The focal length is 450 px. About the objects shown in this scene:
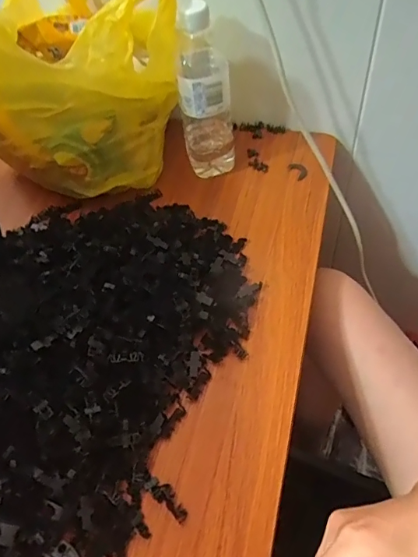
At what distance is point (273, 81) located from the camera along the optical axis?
619mm

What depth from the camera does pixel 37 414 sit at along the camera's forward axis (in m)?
0.407

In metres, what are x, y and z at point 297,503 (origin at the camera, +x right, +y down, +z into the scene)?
(0.124, 0.313, 0.627)

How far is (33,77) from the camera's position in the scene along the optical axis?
1.563ft

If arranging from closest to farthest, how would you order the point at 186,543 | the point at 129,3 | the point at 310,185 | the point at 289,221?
the point at 186,543 < the point at 129,3 < the point at 289,221 < the point at 310,185

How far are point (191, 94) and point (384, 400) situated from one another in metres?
0.431

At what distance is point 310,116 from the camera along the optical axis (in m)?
0.697

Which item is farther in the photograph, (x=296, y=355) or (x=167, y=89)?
(x=167, y=89)

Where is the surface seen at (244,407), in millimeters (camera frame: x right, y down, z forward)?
(35, 127, 443)

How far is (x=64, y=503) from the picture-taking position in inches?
15.53

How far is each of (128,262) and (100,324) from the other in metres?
0.078

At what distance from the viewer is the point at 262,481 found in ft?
1.313

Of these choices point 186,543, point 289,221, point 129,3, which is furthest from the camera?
point 289,221

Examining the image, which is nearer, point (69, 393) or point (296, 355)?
point (69, 393)

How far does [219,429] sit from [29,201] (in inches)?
17.93

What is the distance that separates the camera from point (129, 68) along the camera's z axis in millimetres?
477

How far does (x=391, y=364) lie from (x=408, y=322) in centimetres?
48.8

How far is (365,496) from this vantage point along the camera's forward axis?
2.101 ft

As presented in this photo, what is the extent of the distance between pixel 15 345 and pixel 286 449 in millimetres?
274

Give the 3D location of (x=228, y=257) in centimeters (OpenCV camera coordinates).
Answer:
(2.3, -2.4, 52.4)

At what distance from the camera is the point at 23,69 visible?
47.2cm

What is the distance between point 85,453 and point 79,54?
1.284ft

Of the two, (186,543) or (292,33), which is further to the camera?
(292,33)
